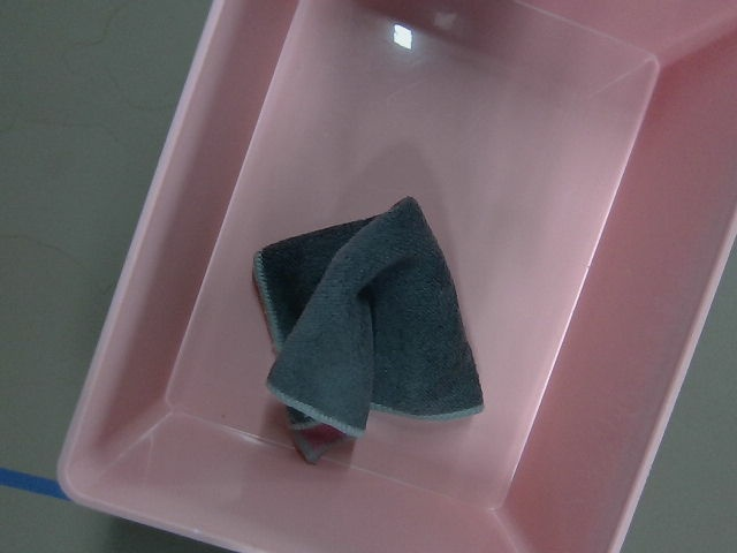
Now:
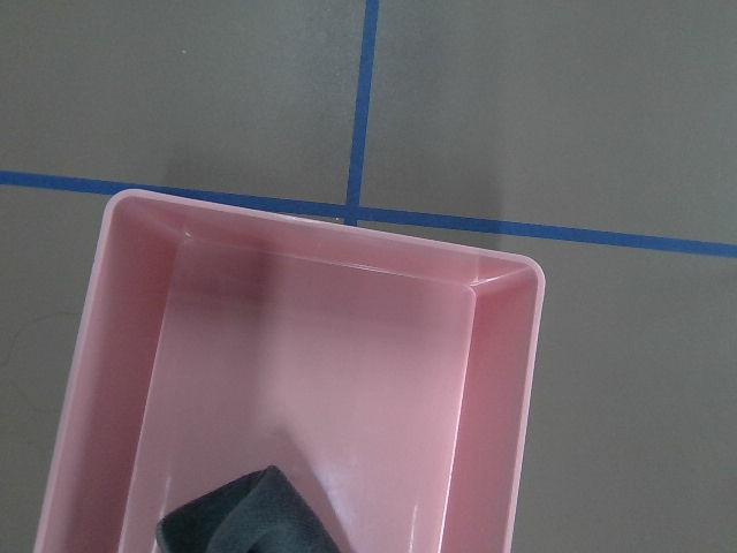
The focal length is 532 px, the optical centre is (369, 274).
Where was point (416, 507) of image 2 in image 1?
[543, 294]
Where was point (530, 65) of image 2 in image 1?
out of view
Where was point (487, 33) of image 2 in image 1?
out of view
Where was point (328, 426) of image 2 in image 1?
[462, 186]
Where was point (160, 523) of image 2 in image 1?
[260, 252]
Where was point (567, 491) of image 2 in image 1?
[711, 309]
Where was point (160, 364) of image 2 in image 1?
[282, 77]
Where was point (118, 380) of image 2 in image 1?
[252, 51]
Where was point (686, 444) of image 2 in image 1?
out of view
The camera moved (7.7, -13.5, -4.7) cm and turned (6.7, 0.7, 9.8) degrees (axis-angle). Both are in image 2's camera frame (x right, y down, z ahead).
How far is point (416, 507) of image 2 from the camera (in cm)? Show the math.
In image 1: (543, 294)
Lens distortion: small
Corrected for the turn = (543, 294) rotated by (-6.7, -0.7, -9.8) degrees = (543, 327)
Disparity in y = 327 - 507 = -180 px
Pixels from centre = 327 - 274 = 53 px
Depth = (focal length * move down - pixels from centre * move ahead) / disparity = (532 * (-13.5) - 53 * (-4.7)) / (-180) = (-7182 - (-249.1)) / (-180) = -6932.9 / (-180) = 38.5 cm
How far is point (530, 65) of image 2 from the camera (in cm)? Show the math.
In image 1: out of view, so can't triangulate
Depth ~ 41.8 cm
